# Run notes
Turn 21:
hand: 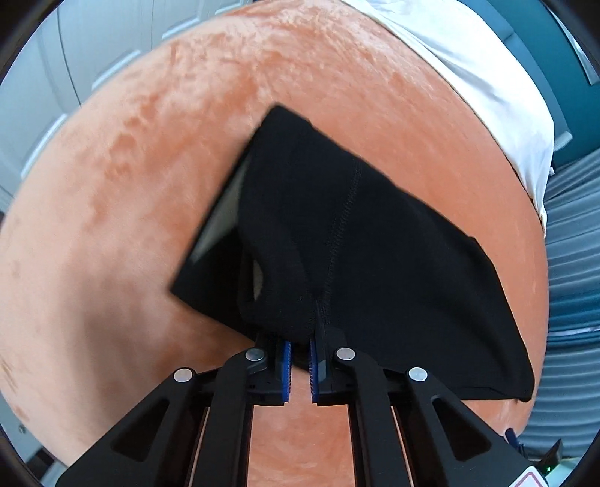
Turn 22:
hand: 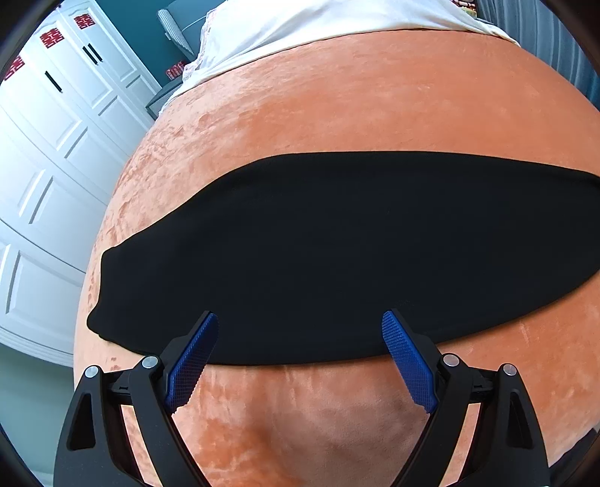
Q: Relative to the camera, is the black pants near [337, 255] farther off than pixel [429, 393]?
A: yes
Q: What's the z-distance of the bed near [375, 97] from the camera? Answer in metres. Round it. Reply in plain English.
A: About 0.31 m from the camera.
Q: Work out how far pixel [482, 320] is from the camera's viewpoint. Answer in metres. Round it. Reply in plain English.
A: Approximately 0.13 m.
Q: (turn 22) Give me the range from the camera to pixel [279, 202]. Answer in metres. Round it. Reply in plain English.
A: 0.23 m, roughly.
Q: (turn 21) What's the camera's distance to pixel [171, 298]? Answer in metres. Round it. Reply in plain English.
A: 0.14 m, roughly.
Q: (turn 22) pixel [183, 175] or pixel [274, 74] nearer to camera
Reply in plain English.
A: Pixel [183, 175], it seems.
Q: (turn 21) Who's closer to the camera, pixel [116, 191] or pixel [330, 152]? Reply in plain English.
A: That's pixel [116, 191].
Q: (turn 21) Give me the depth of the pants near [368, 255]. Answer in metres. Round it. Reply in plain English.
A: Its depth is about 0.18 m.
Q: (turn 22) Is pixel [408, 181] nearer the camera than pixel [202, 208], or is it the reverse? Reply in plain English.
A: Pixel [408, 181] is nearer the lens.
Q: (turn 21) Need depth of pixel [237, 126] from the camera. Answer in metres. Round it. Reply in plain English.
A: The camera is 0.19 m from pixel [237, 126].
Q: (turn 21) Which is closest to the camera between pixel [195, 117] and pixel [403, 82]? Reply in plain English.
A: Pixel [195, 117], it seems.
